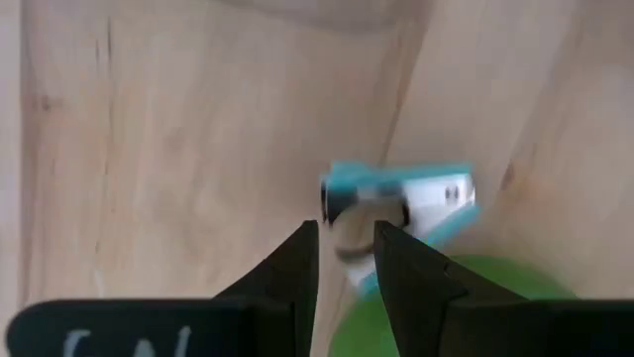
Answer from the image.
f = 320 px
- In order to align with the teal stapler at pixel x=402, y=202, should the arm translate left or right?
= right
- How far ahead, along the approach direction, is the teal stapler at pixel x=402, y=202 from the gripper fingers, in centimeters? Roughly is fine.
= 1
